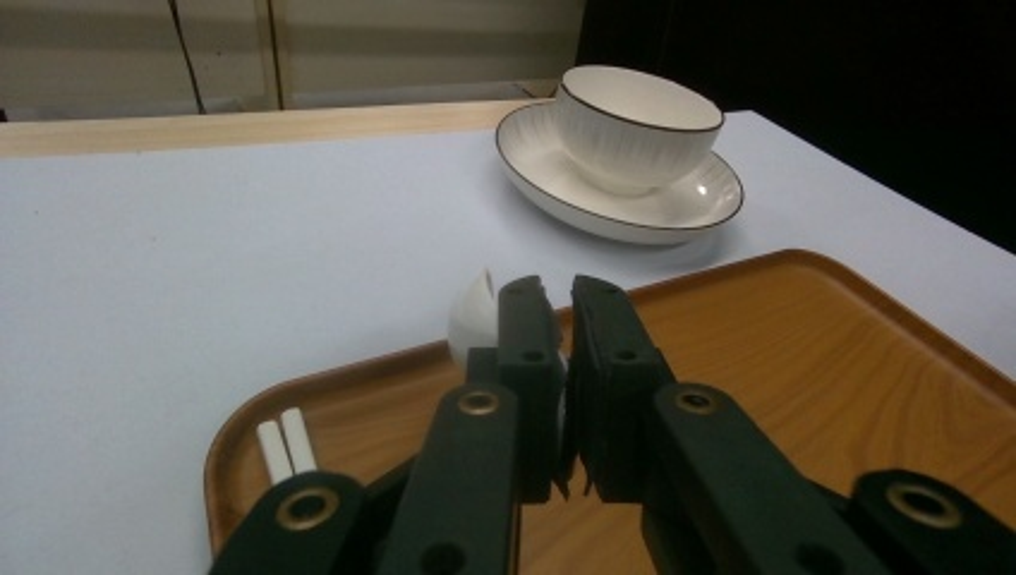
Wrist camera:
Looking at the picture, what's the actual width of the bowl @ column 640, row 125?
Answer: Approximately 10.4 cm.
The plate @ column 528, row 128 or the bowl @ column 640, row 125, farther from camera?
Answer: The plate.
